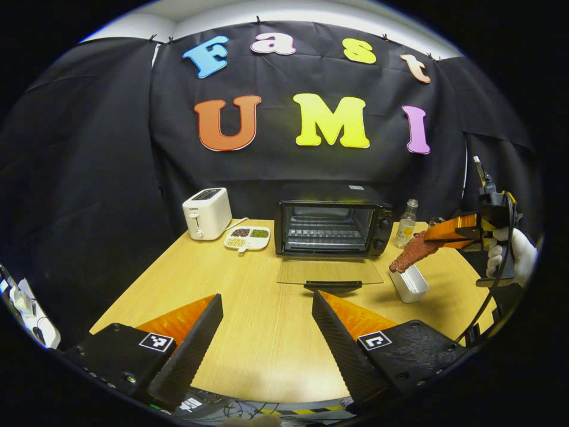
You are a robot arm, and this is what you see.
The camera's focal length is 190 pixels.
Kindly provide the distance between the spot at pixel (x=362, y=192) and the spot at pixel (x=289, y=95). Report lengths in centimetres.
57.0
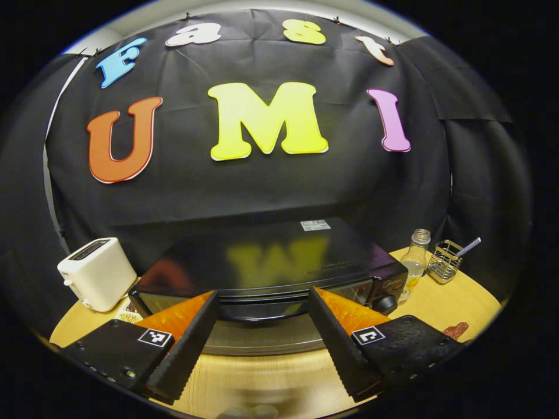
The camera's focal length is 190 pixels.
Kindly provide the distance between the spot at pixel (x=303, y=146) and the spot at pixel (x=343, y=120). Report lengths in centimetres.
18.9
